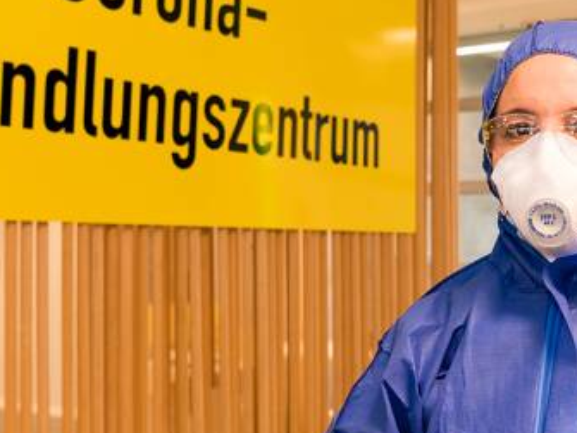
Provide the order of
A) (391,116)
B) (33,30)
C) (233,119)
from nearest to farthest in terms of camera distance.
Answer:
(33,30), (233,119), (391,116)

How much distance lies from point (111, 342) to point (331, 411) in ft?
2.77

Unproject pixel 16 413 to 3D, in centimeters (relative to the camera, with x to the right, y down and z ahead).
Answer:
(-56, 41, 226)

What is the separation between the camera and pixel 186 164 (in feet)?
8.30

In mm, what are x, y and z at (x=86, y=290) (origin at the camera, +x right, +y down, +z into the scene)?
(-437, 164, 2362)

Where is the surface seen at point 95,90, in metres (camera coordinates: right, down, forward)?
(-0.41, -0.27, 2.32)

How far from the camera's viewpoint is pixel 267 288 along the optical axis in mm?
2770

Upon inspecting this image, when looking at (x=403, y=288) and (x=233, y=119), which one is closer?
(x=233, y=119)

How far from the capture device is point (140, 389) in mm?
2472

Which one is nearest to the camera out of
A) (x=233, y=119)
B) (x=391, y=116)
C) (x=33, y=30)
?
(x=33, y=30)

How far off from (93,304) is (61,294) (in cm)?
8

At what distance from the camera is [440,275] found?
133 inches

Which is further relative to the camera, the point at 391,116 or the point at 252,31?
the point at 391,116

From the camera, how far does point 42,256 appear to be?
2283mm

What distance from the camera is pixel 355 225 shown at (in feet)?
9.99

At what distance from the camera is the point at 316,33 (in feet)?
9.53

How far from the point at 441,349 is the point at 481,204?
671cm

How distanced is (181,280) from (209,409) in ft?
1.14

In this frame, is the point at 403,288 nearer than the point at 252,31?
No

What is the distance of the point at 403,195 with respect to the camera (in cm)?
323

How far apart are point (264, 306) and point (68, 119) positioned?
2.52ft

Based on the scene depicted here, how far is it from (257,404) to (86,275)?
66 cm

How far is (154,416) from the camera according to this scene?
2.47 m
